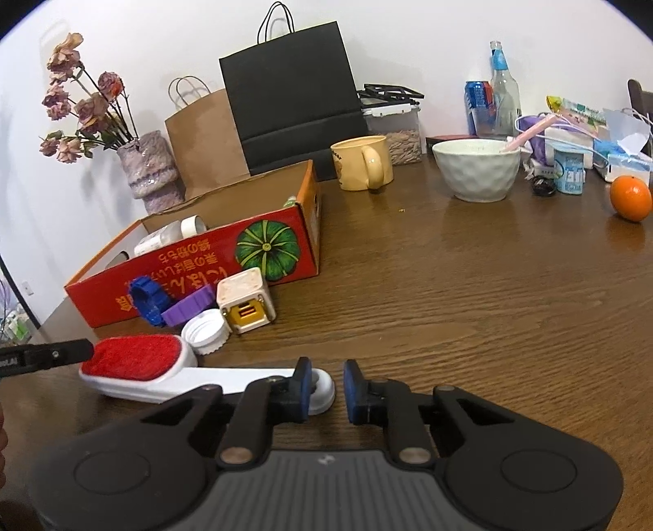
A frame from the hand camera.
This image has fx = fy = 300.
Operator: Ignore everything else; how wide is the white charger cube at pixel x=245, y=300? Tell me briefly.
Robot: It's about 40 millimetres across.
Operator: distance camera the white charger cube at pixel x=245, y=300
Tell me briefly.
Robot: About 222 millimetres from the camera.
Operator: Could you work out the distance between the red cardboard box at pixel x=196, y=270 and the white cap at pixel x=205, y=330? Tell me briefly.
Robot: Estimated: 74 millimetres.
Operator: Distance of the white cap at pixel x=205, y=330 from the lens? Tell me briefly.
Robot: 223 millimetres from the camera.
